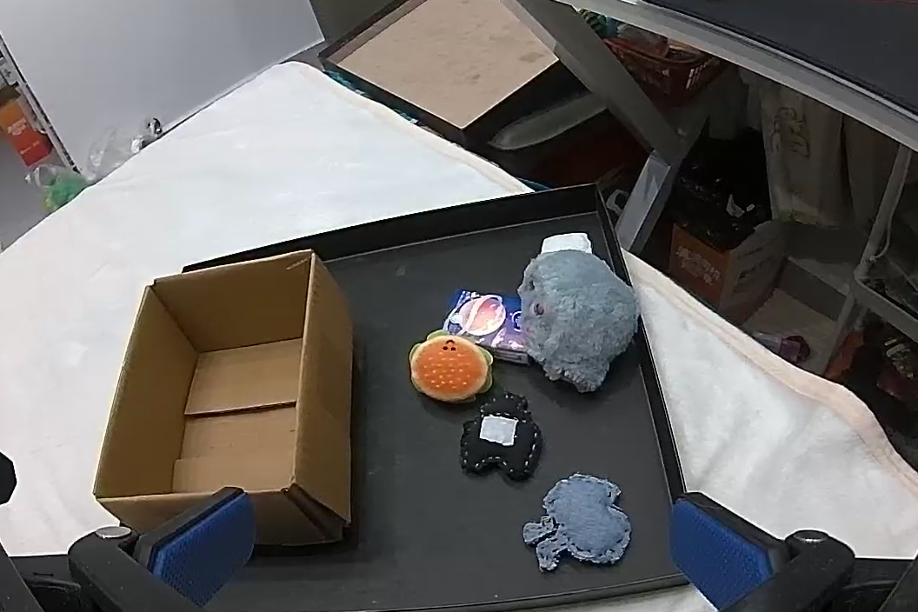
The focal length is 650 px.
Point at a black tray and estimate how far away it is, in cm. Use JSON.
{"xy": [435, 544], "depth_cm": 43.2}
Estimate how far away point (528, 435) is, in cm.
45.7
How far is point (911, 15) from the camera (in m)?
0.354
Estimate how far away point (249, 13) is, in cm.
168.0
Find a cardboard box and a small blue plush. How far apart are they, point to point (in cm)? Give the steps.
Cardboard box: pixel (232, 390), depth: about 53.2 cm
Small blue plush: pixel (580, 524), depth: about 40.5 cm
Offset across the image: about 28.3 cm
Depth offset = 53.2 - 40.5 = 12.7 cm
Distance = sqrt(offset across the image^2 + depth offset^2) = sqrt(28.3^2 + 12.7^2) = 31.0 cm
